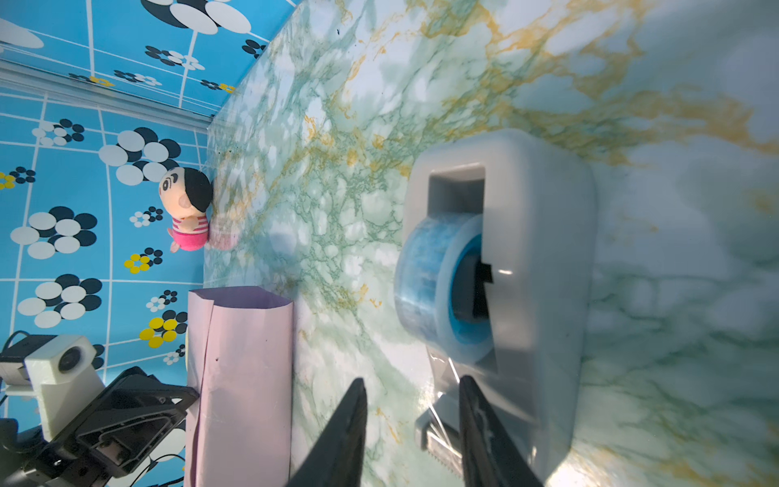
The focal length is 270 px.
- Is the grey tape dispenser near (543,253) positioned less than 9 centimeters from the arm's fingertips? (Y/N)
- Y.
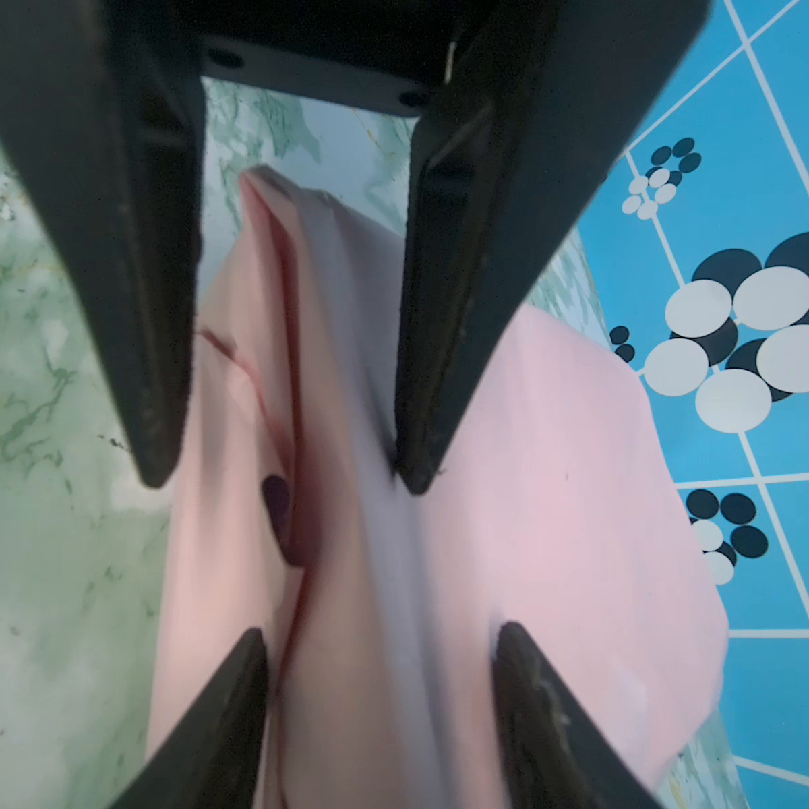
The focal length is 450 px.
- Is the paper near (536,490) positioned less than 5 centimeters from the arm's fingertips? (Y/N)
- N.
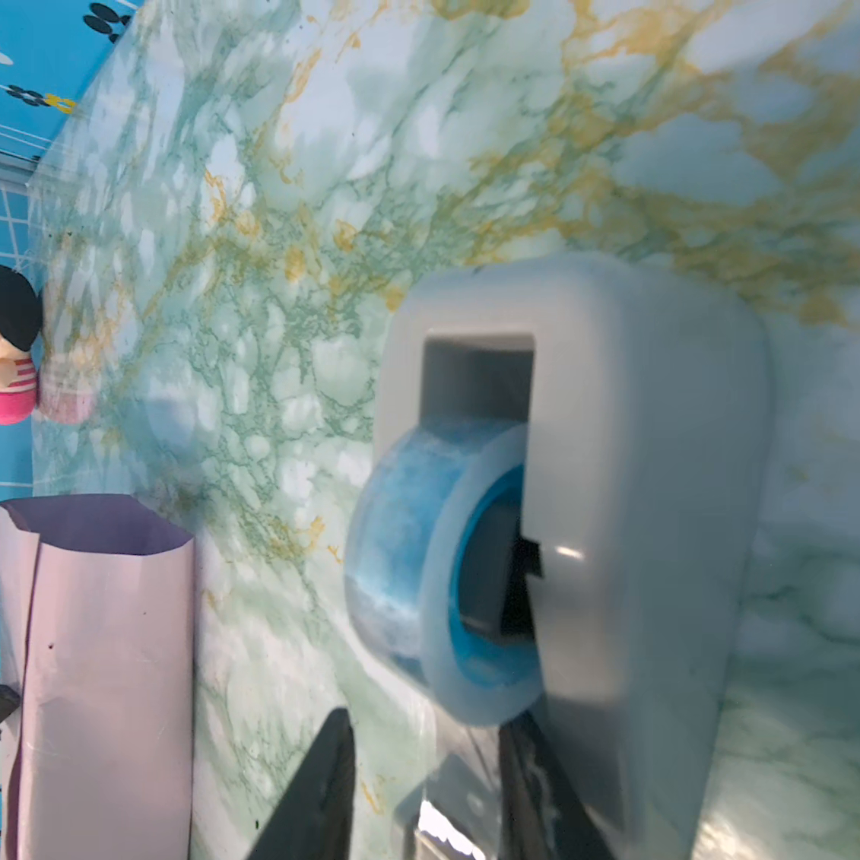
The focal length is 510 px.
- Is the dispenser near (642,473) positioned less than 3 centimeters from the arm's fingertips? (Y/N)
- N.
